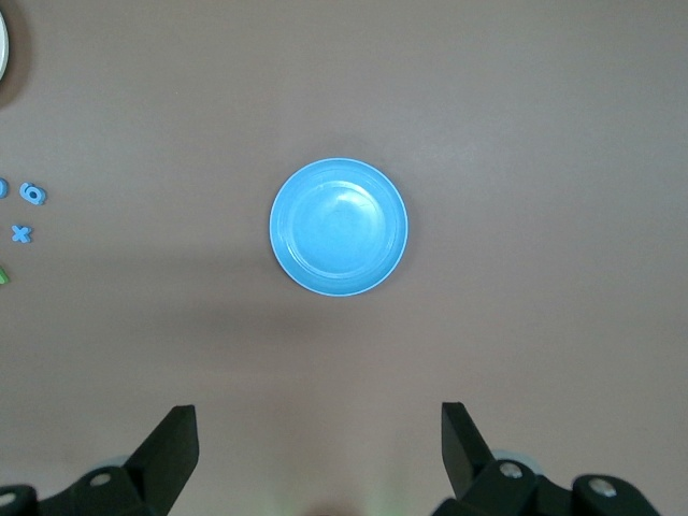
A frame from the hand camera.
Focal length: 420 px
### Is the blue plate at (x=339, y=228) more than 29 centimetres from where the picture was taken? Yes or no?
yes

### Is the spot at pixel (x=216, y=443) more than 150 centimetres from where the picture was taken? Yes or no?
no

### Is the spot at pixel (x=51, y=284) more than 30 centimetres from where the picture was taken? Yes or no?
yes

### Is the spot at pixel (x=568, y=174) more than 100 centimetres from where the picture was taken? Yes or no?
no

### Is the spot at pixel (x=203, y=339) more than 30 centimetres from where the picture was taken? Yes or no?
yes

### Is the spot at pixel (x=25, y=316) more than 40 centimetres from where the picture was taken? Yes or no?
yes

